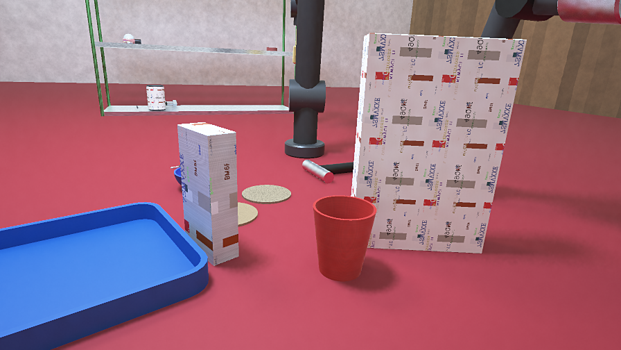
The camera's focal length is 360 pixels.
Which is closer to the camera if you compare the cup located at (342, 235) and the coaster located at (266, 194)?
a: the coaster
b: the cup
b

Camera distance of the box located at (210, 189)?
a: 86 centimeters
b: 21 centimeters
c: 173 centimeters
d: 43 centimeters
d

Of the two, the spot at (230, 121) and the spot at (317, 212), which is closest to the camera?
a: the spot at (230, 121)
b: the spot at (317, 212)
b

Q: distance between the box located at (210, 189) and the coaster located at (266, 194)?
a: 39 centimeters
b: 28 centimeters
b

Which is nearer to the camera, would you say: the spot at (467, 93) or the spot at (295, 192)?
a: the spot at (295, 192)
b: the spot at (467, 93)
b

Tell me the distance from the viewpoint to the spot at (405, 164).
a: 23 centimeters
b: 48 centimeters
b

